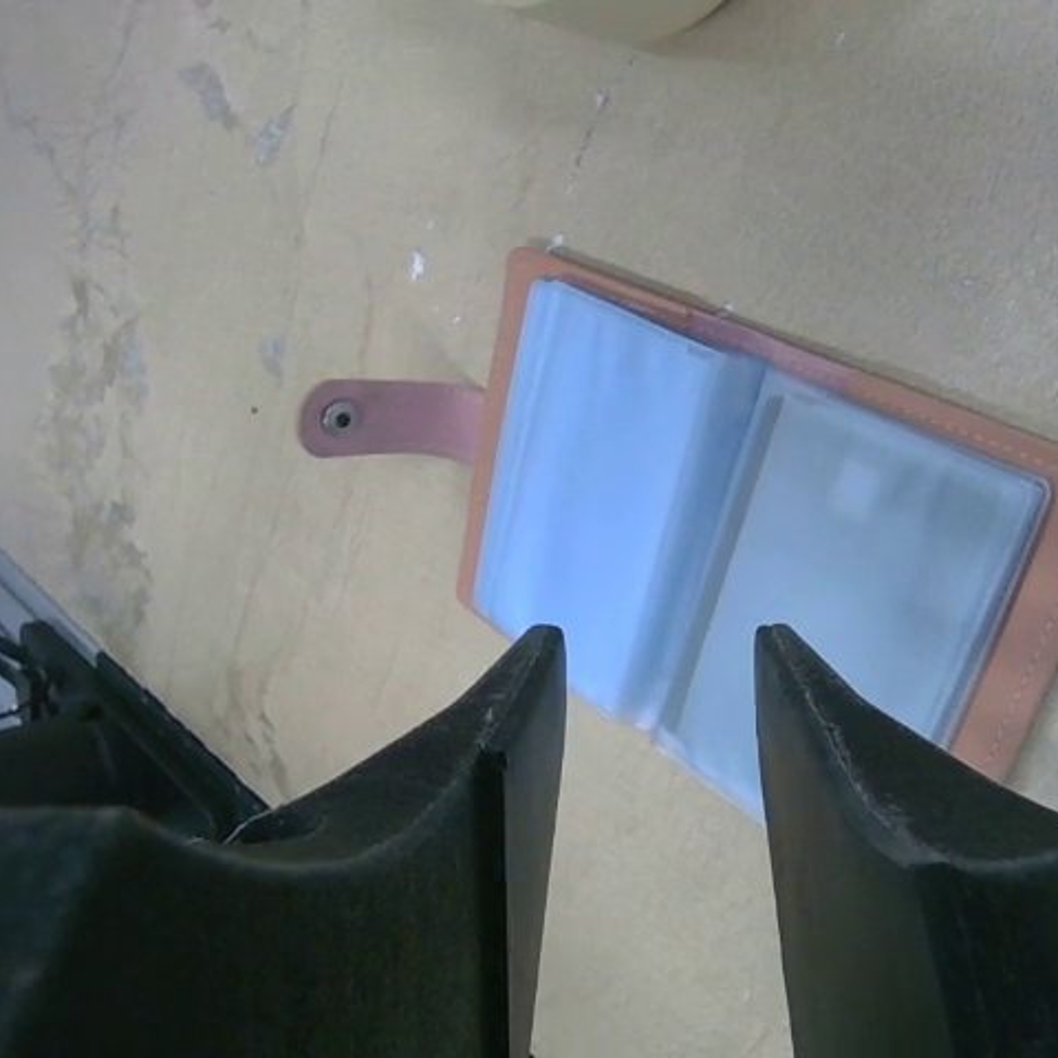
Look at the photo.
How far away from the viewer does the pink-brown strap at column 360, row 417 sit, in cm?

25.8 cm

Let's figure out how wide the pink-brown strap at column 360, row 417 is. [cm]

1.9 cm

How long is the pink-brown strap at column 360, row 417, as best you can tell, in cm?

4.9 cm

